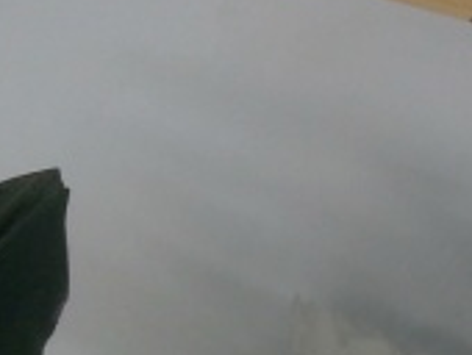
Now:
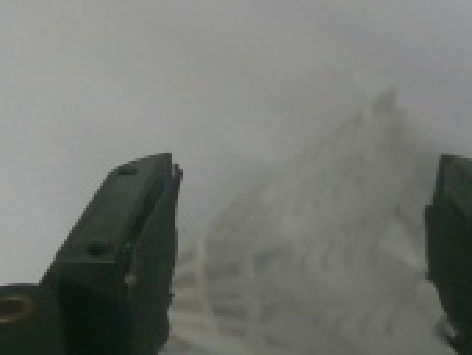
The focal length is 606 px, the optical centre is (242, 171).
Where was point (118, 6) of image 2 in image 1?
[112, 315]
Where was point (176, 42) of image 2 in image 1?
[178, 351]
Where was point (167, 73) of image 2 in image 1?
out of view
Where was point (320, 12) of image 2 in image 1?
[324, 297]
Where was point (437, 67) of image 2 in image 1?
[457, 348]
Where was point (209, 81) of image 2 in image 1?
out of view
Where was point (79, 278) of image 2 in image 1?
on the gripper
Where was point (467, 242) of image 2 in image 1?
on the gripper
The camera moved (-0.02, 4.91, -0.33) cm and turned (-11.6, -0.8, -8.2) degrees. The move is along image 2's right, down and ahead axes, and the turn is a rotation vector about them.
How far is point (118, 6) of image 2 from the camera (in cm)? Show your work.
In image 1: (112, 315)
Lens distortion: small
Without the rotation = (112, 315) rotated by (11.6, 0.8, 8.2) degrees = (114, 171)
Disparity in y = 171 − 6 = 165 px
Pixels from centre = 171 − 171 = 0 px
Depth = (focal length × move down − pixels from centre × move ahead) / disparity = (606 × 4.91 − 0 × (-0.33)) / 165 = (2975.46 − 0) / 165 = 2975.46 / 165 = 18.0 cm
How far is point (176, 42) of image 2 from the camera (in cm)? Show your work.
In image 1: (178, 351)
Lens distortion: small
Without the rotation = (178, 351) rotated by (11.6, 0.8, 8.2) degrees = (173, 214)
Disparity in y = 214 − 42 = 172 px
Pixels from centre = 214 − 171 = 43 px
Depth = (focal length × move down − pixels from centre × move ahead) / disparity = (606 × 4.91 − 43 × (-0.33)) / 172 = (2975.46 − (-14.19)) / 172 = 2989.65 / 172 = 17.4 cm
